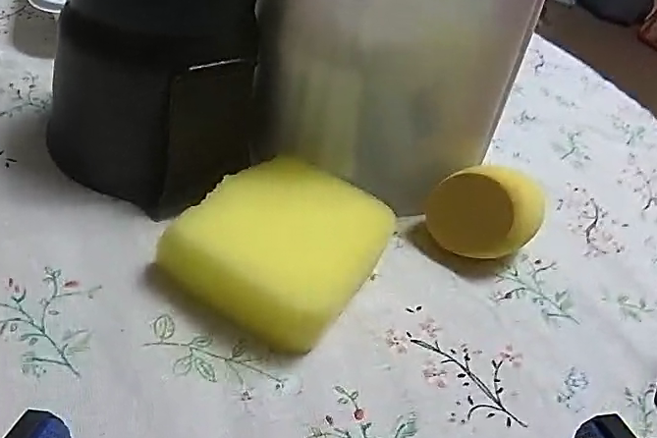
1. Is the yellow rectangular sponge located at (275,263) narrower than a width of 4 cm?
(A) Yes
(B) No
(B) No
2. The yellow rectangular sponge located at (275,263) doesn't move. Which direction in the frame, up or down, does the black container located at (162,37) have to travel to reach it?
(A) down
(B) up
(A) down
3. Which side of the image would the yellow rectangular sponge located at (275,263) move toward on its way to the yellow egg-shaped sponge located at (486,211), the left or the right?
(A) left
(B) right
(B) right
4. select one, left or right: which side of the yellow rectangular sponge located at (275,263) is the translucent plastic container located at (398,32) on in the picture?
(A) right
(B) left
(A) right
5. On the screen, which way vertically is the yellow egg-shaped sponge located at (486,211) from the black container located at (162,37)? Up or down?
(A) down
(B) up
(A) down
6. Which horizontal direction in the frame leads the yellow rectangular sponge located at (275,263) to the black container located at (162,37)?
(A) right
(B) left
(B) left
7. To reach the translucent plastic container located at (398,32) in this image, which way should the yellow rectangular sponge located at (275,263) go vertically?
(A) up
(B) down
(A) up
